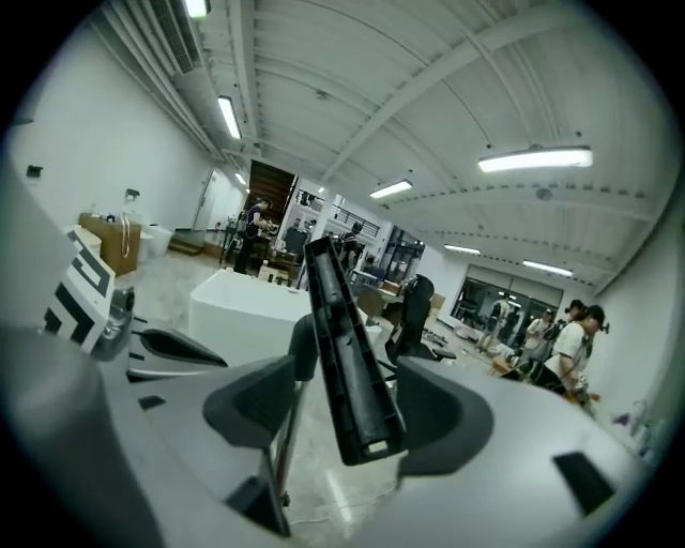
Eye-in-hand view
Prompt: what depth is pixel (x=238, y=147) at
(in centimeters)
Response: 284.6 cm

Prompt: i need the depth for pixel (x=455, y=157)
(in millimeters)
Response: 1626 mm

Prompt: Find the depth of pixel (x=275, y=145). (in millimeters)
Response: 2557 mm

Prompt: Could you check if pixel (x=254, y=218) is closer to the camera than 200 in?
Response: yes

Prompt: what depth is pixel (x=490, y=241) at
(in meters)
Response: 3.282 m

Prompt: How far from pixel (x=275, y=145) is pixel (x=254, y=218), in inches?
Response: 66.0 in

